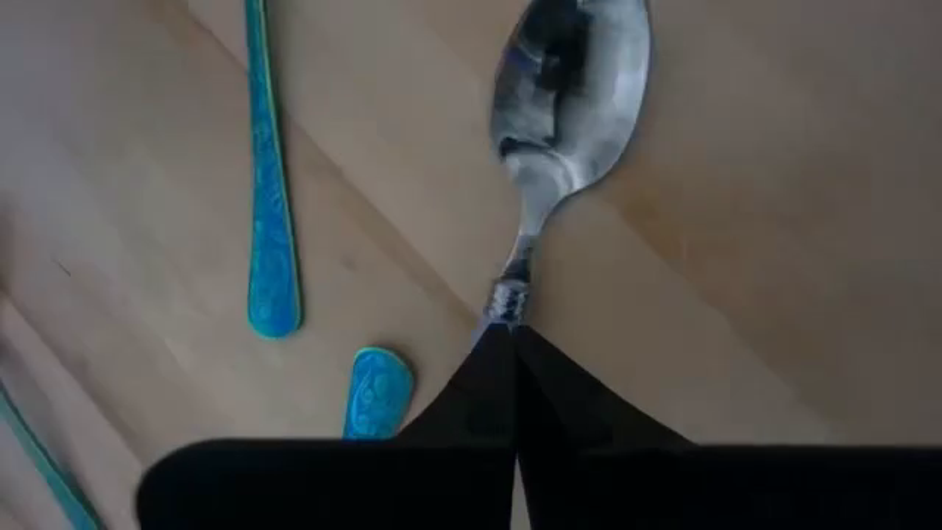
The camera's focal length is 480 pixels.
from the camera's view, the teal-handled spoon at 273,270 is, relative to the silver spoon at 577,56, on the left.
The teal-handled spoon at 273,270 is the target; the vertical direction the silver spoon at 577,56 needs to travel in the image is down.
